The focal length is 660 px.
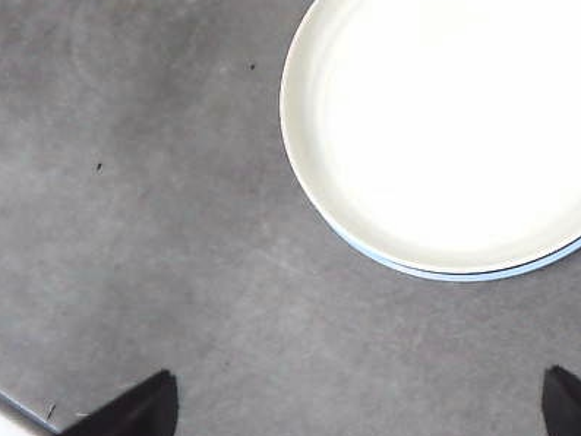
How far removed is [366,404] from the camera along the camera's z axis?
34.6 centimetres

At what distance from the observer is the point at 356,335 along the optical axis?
36.1cm

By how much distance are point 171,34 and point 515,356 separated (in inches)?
12.33

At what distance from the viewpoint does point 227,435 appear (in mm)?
368

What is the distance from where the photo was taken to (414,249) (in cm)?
35.1

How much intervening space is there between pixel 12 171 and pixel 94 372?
16.2 centimetres

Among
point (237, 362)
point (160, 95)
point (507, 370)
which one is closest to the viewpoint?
point (507, 370)

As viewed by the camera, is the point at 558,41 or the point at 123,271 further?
the point at 123,271

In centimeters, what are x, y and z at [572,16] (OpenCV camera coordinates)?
(16.0, -11.5, 36.5)

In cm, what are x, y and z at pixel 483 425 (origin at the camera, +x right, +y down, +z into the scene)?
(9.7, 10.4, 32.2)

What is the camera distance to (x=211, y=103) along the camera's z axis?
44.2 cm

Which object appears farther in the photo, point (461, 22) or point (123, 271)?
point (123, 271)

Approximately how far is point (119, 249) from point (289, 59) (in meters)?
0.160

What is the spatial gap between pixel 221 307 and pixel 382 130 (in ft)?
0.465

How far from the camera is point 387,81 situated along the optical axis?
396 millimetres

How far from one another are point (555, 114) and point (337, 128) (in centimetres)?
12.5

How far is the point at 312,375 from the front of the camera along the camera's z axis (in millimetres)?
362

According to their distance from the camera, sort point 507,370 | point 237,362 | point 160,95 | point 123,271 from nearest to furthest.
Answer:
1. point 507,370
2. point 237,362
3. point 123,271
4. point 160,95

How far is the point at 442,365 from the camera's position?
13.34 inches

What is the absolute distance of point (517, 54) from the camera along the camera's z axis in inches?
14.78

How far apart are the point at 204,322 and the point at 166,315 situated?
2.6cm

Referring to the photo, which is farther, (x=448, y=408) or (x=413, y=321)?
(x=413, y=321)

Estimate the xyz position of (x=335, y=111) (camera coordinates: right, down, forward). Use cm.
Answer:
(2.7, -6.4, 39.9)
